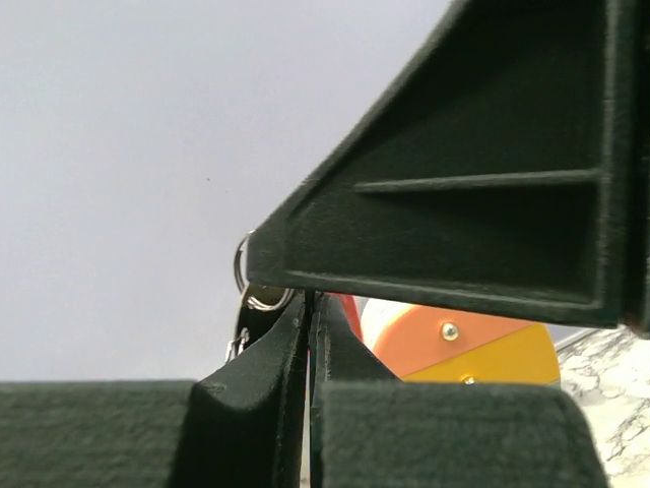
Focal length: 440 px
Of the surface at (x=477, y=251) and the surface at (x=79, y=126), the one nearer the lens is the surface at (x=477, y=251).
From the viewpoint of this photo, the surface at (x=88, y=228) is 62 centimeters away.
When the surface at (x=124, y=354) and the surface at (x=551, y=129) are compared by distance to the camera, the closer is the surface at (x=551, y=129).
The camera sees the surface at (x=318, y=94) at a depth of 65 centimeters.
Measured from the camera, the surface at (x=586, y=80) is 7 centimeters away.
